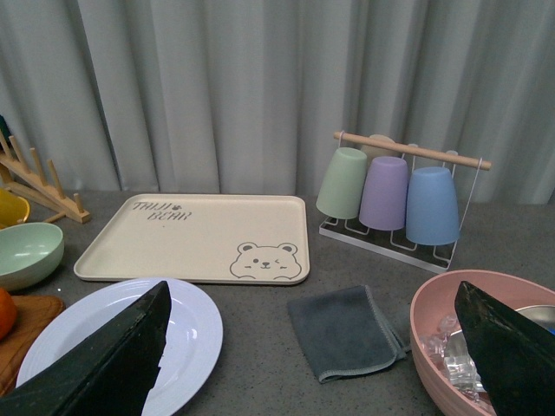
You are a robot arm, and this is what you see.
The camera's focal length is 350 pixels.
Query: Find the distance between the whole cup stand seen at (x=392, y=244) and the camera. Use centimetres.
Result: About 62.0 centimetres from the camera.
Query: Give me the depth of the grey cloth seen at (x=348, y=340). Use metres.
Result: The grey cloth seen at (x=348, y=340) sits about 0.438 metres away.
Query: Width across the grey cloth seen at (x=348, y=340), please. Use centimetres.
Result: Maybe 12.2 centimetres.
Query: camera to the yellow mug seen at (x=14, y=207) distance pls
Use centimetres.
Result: Somewhere near 63.3 centimetres.
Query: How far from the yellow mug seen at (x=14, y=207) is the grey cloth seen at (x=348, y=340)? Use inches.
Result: Close to 24.9 inches.
